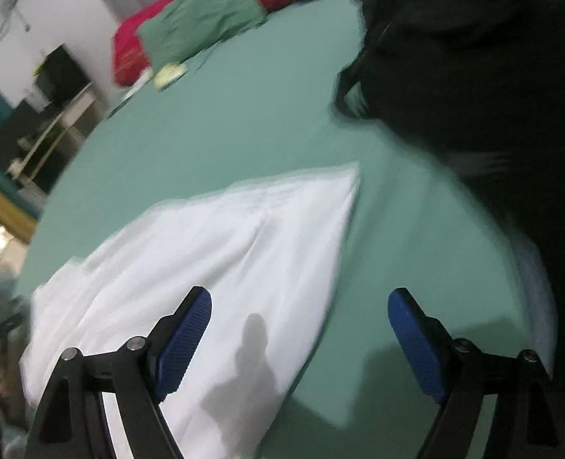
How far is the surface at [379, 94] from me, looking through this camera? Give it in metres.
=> 0.174 m
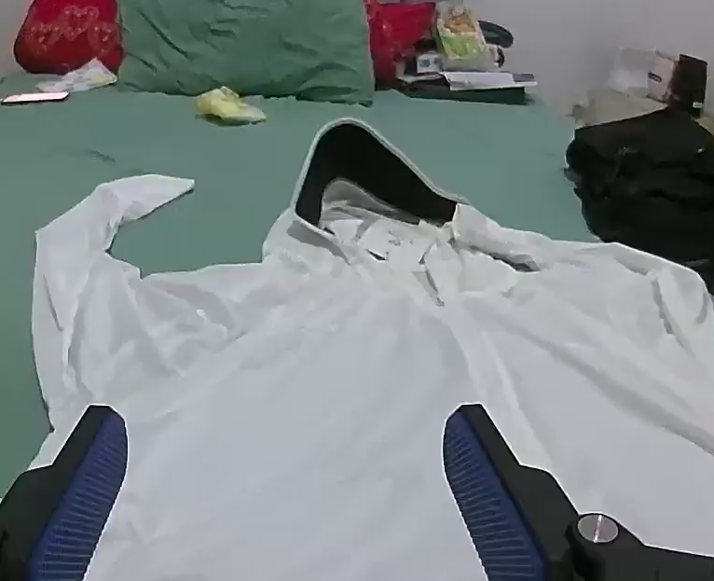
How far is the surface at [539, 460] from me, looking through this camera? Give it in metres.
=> 0.326 m
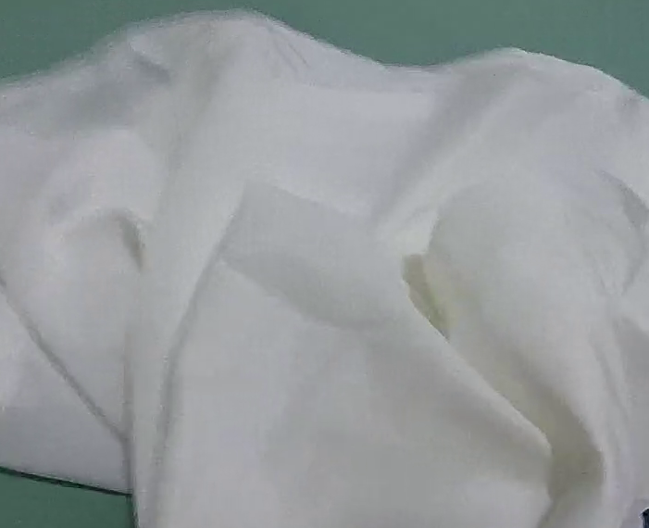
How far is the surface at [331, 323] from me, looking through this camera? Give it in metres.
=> 0.107 m
